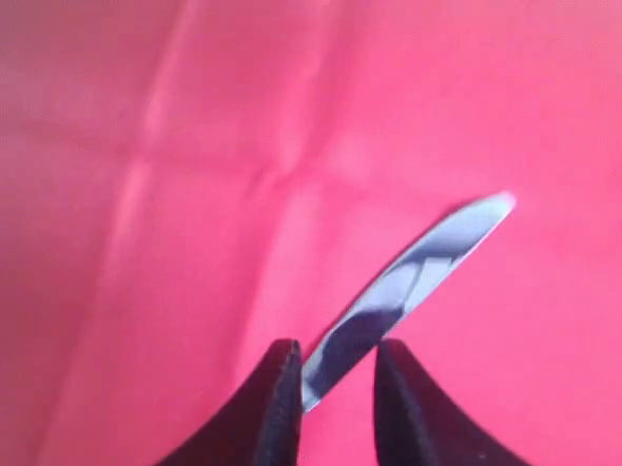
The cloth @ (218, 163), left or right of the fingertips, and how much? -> 44 millimeters left, roughly.
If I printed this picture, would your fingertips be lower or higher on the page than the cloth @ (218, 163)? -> The fingertips are lower in the picture.
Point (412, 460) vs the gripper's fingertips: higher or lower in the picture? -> Point (412, 460) is lower in the picture.
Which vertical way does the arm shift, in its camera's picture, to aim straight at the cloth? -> Up, as the camera sees it.
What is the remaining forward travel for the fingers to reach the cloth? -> Approximately 89 millimeters.
